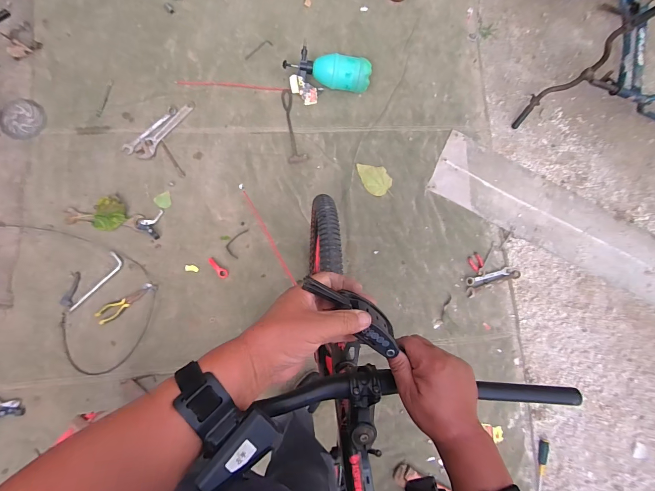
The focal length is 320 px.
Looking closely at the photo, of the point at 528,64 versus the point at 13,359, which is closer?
the point at 13,359

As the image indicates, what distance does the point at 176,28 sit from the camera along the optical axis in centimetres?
123.0

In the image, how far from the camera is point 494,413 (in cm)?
119.8

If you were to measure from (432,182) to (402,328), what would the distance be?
25.20 inches

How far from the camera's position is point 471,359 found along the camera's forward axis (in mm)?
1185

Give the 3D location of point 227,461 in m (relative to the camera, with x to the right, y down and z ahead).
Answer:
(-0.080, 0.174, 0.259)

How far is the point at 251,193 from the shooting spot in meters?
1.185

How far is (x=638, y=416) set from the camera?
3.716 feet

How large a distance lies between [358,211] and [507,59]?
3.220 feet

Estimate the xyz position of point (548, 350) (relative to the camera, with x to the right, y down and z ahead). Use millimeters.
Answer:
(863, 411, 1256)

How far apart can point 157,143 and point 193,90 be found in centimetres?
24.1

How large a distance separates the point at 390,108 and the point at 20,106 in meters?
1.375

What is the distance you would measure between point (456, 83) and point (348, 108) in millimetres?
487

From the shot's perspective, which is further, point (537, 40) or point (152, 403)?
point (537, 40)

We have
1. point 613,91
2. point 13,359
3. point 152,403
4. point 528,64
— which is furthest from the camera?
point 528,64

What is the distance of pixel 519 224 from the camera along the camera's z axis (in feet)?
4.454

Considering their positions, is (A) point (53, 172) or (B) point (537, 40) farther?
(B) point (537, 40)

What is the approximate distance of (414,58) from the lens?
1.382 metres

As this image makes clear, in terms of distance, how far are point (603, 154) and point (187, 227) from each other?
1.837 m

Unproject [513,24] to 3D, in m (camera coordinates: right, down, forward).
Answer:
(0.839, -0.996, 1.452)

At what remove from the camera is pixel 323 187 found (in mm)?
1274

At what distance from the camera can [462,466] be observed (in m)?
0.313

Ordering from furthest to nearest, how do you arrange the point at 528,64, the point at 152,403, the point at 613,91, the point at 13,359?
the point at 528,64, the point at 613,91, the point at 13,359, the point at 152,403
